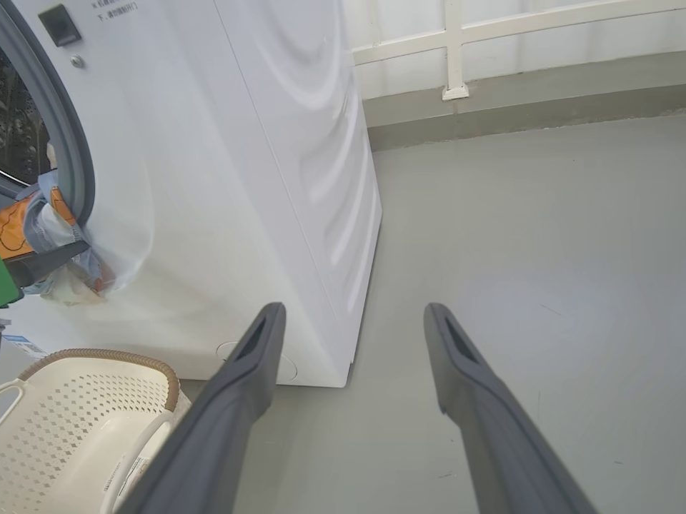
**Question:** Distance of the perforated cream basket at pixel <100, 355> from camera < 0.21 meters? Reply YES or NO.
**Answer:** NO

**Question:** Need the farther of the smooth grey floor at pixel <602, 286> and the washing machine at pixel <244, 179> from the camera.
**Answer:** That would be the smooth grey floor.

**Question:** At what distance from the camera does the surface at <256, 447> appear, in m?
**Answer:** It's roughly 0.435 meters from the lens.

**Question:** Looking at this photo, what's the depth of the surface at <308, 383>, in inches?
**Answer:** Around 17.8 inches.

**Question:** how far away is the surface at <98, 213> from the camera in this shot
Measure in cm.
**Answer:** It's about 32.5 centimeters away.

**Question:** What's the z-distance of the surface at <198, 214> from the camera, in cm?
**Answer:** The depth is 27.6 centimeters.

